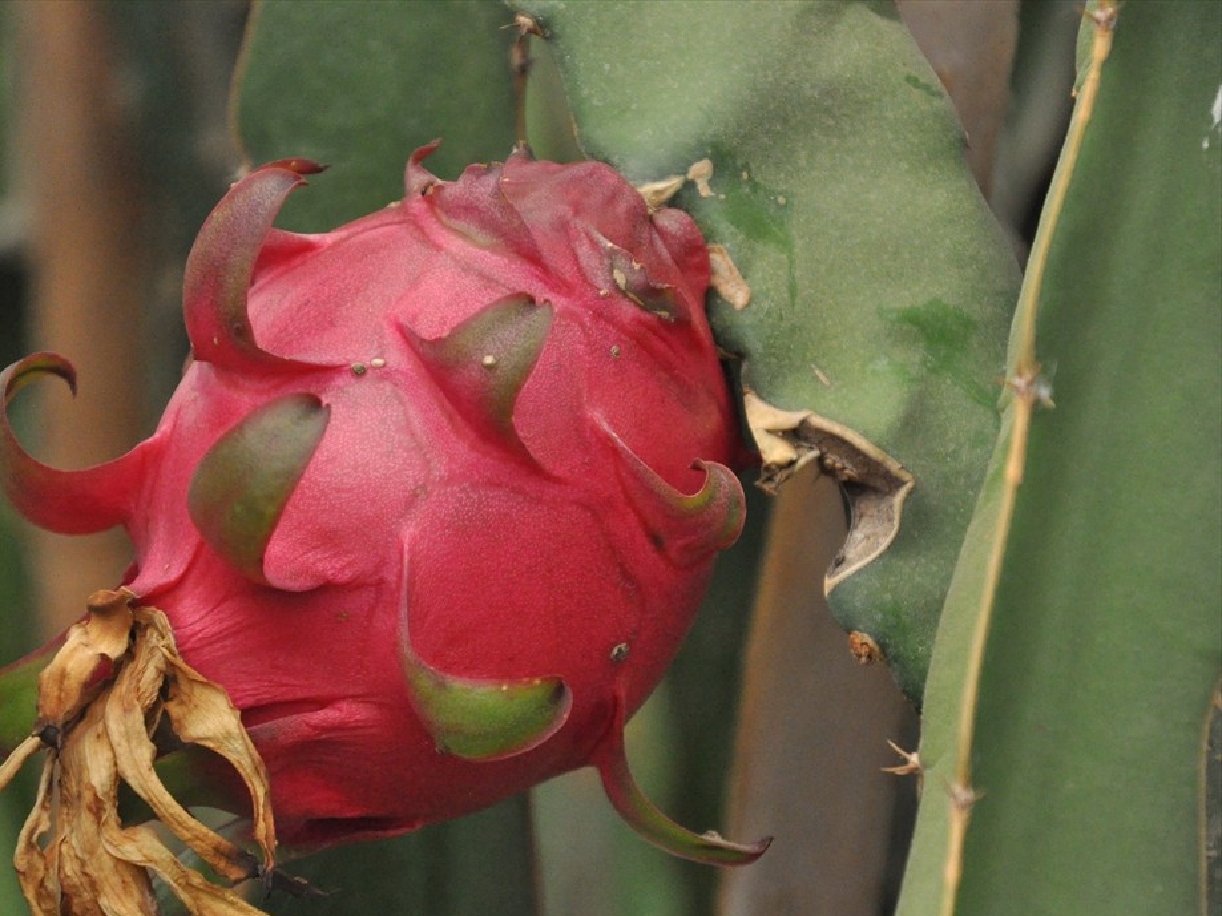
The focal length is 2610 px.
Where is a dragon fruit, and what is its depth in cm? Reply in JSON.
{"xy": [424, 485], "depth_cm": 31.4}
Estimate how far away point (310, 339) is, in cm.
32.7
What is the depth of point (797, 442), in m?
0.35
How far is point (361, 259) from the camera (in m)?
0.34
